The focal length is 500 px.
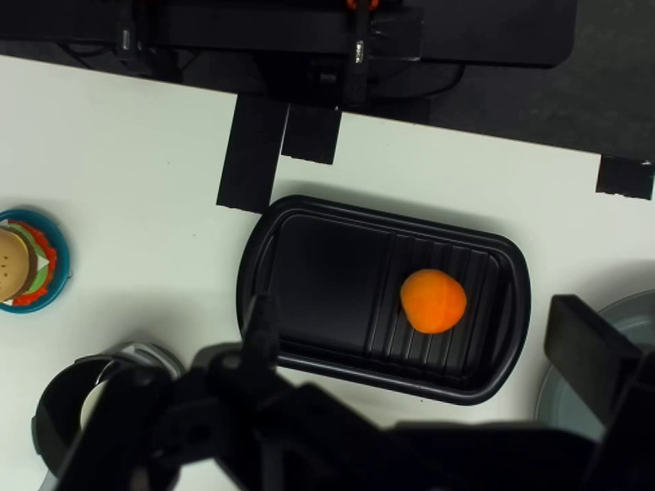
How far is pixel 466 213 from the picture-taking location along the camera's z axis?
0.48 metres

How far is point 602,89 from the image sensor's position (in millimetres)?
1264

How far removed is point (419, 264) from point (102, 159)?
327 mm

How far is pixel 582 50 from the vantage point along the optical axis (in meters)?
1.26

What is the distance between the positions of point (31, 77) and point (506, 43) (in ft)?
1.51

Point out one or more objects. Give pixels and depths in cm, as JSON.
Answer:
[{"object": "orange", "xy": [434, 300], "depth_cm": 43.7}, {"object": "black tray", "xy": [325, 286], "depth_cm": 48.0}]

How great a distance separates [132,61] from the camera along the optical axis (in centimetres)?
49.3

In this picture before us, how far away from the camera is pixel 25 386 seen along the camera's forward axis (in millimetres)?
495

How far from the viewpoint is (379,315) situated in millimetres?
479

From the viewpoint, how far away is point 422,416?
48.1cm

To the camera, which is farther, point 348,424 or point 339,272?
point 339,272

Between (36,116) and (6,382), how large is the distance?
268 millimetres

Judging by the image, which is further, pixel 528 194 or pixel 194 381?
pixel 528 194

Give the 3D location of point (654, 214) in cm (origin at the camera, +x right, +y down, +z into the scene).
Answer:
(30.6, -2.9, 47.7)

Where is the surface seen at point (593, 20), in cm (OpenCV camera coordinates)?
(66.0, -55.8, 126.1)

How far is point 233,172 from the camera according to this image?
48.9cm

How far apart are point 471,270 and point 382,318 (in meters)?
0.10

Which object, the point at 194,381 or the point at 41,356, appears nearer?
the point at 194,381
